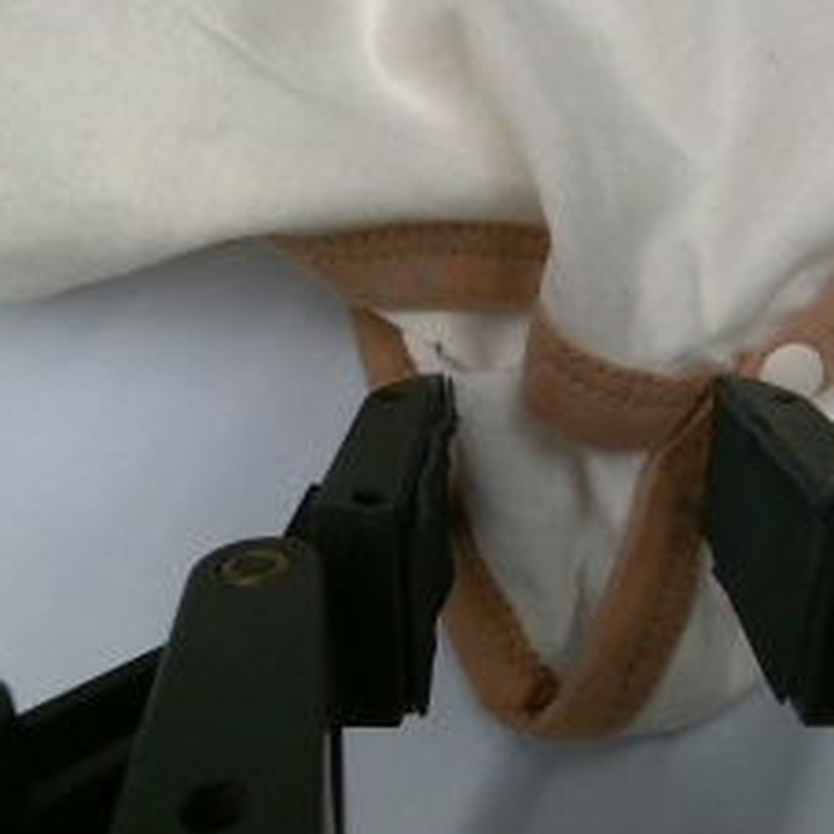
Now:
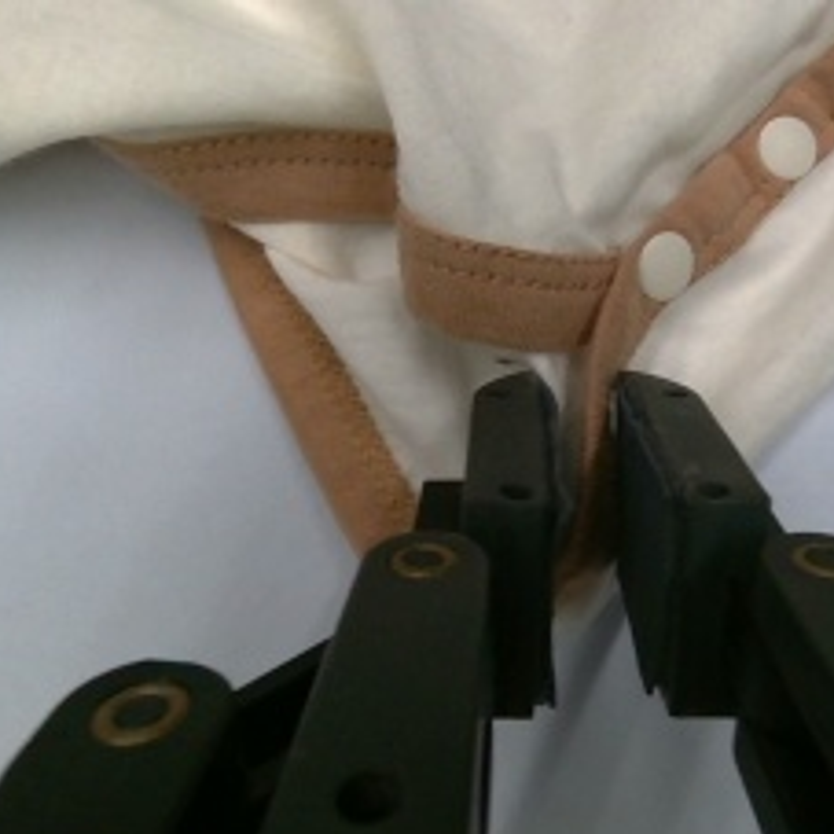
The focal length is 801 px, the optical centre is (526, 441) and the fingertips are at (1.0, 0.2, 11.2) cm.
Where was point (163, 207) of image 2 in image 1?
[317, 295]
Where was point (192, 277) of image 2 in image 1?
[336, 357]
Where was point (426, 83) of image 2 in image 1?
[584, 199]
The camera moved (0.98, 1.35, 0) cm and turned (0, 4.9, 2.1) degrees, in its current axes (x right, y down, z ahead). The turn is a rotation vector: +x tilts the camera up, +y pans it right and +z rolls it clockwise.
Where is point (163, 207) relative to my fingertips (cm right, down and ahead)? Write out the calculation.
In image 1: (317, 295)
Lens distortion: small
Corrected for the turn = (317, 295) rotated by (0, -4.9, -2.1) degrees = (237, 300)
Shift in y = 300 - 207 = 93 px
Pixels from centre = 300 - 441 = -141 px
Depth = (focal length * move down - pixels from centre * move ahead) / shift = (801 * 1.35 - (-141) * 0) / 93 = (1081.35 - 0) / 93 = 1081.35 / 93 = 11.6 cm
Right of the camera = (x - centre x) * depth / focal length = (163 - 526) * 11.6 / 801 = -5.3 cm
Down from the camera = (y - centre y) * depth / focal length = (207 - 441) * 11.6 / 801 = -3.4 cm
From the fingertips = (right, down, depth) - fingertips = (-5.3, -3.4, 11.6) - (1.0, 0.2, 11.2) = (-6.3, -3.6, 0.4) cm
If I closed now, would that point be between the fingertips? no
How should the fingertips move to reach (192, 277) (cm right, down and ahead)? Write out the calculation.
In image 1: (336, 357)
Lens distortion: small
Corrected for the turn = (336, 357) rotated by (0, -4.9, -2.1) degrees = (259, 363)
Shift in y = 363 - 277 = 86 px
Pixels from centre = 363 - 441 = -78 px
Depth = (focal length * move down - pixels from centre * move ahead) / shift = (801 * 1.35 - (-78) * 0) / 86 = (1081.35 - 0) / 86 = 1081.35 / 86 = 12.6 cm
Right of the camera = (x - centre x) * depth / focal length = (192 - 526) * 12.6 / 801 = -5.3 cm
Down from the camera = (y - centre y) * depth / focal length = (277 - 441) * 12.6 / 801 = -2.6 cm
From the fingertips = (right, down, depth) - fingertips = (-5.3, -2.6, 12.6) - (1.0, 0.2, 11.2) = (-6.3, -2.8, 1.4) cm
If I closed now, would that point be between the fingertips? no
